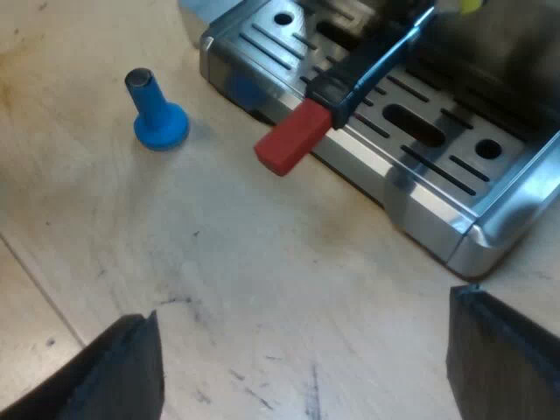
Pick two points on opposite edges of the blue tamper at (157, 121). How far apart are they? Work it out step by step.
Real span ≈ 7.3 cm
Opposite edges: (125, 81), (177, 145)
Apparent span = √((177 − 125)² + (145 − 81)²) = 82 px
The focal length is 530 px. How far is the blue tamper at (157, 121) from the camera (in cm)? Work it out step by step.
Depth = focal length × real span / apparent span = 530 × 7.3 / 82 = 47.2 cm
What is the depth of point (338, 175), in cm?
46.8
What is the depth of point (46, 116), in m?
0.537
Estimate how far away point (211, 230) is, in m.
0.454
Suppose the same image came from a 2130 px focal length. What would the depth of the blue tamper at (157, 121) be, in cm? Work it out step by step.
Depth = focal length × real span / apparent span = 2130 × 7.3 / 82 = 189.6 cm
